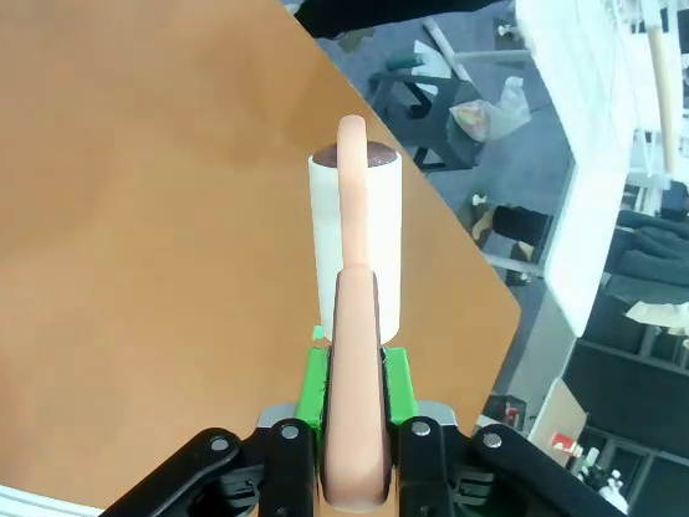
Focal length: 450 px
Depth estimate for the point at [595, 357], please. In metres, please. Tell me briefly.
Looking through the camera, the point at [595, 357] is about 4.12 metres away.

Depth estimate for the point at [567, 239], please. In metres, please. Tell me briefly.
Looking through the camera, the point at [567, 239] is about 1.24 metres away.

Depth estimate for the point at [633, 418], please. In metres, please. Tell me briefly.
Looking through the camera, the point at [633, 418] is about 3.52 metres away.

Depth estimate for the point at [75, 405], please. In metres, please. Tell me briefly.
Looking through the camera, the point at [75, 405] is about 0.38 metres away.

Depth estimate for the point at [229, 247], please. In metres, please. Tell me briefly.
Looking through the camera, the point at [229, 247] is about 0.48 metres away.

